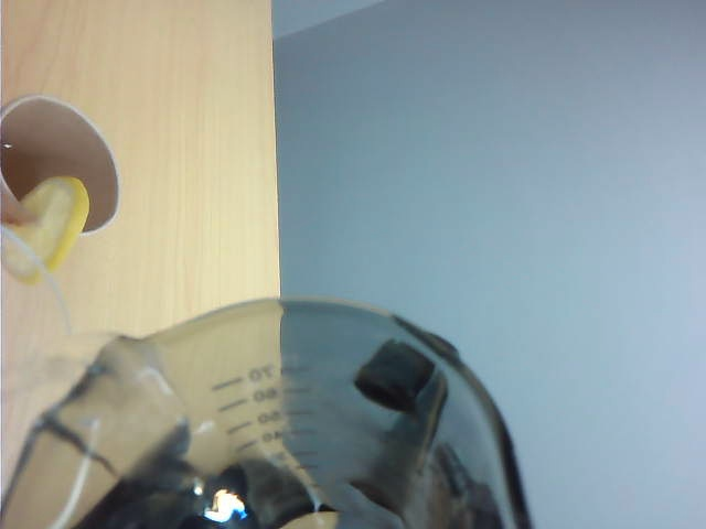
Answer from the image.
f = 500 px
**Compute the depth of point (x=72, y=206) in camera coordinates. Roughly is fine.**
~0.2 m.

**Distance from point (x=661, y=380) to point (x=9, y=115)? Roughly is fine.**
~1.5 m.

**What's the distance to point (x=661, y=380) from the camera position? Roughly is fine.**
~1.3 m.

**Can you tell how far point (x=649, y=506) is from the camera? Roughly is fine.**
~1.3 m.

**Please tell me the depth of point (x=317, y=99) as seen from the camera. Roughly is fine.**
~2.2 m.

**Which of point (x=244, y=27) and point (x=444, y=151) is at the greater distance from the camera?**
Point (x=444, y=151).

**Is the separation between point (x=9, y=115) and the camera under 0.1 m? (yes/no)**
No.

